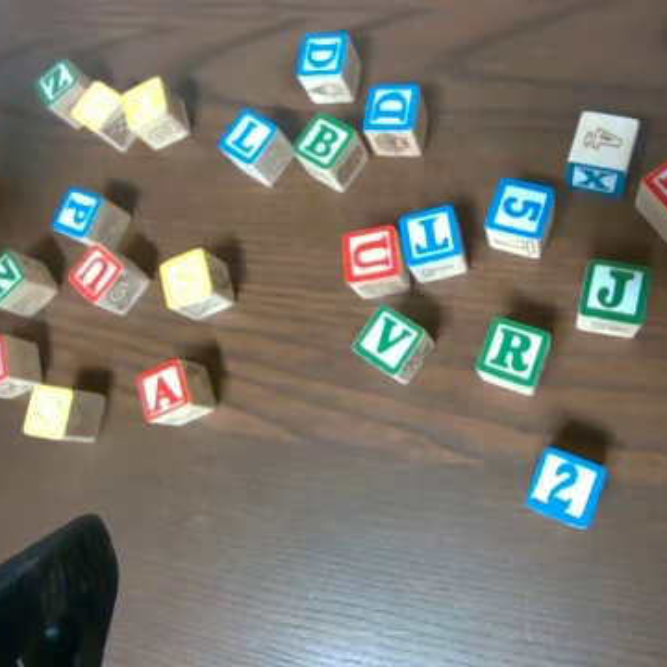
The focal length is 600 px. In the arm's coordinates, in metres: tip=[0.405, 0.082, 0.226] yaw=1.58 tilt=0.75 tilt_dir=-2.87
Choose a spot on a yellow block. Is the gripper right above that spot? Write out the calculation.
Yellow block: pixel (50, 401)
Where the gripper would land: (496, 521)
Error right in the picture: about -0.260 m
Error up in the picture: about 0.066 m
Picture right, in the arm's axes = (cos(yaw), sin(yaw)) = (cos(1.58), sin(1.58)) = (-0.009, 1.000)
Picture up, in the arm's axes = (-sin(yaw), cos(yaw)) = (-1.000, -0.009)
Move = error right * picture right + error up * picture up = -0.260 * (-0.009, 1.000) + 0.066 * (-1.000, -0.009) = (-0.064, -0.261) m
Goal = tip + move = (0.405, 0.082) + (-0.064, -0.261) = (0.341, -0.179) m
Length of the move = sqrt((-0.064)^2 + (-0.261)^2) = 0.269 m
Lined up (within 0.02 m)? 0.269 >= 0.02, so no
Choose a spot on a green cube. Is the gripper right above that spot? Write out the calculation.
Green cube: pixel (614, 295)
Where the gripper would land: (496, 521)
Error right in the picture: about 0.064 m
Error up in the picture: about 0.106 m
Picture right, in the arm's axes = (cos(yaw), sin(yaw)) = (cos(1.58), sin(1.58)) = (-0.009, 1.000)
Picture up, in the arm's axes = (-sin(yaw), cos(yaw)) = (-1.000, -0.009)
Move = error right * picture right + error up * picture up = 0.064 * (-0.009, 1.000) + 0.106 * (-1.000, -0.009) = (-0.107, 0.063) m
Goal = tip + move = (0.405, 0.082) + (-0.107, 0.063) = (0.298, 0.145) m
Length of the move = sqrt((-0.107)^2 + 0.063^2) = 0.124 m
Lined up (within 0.02 m)? 0.124 >= 0.02, so no
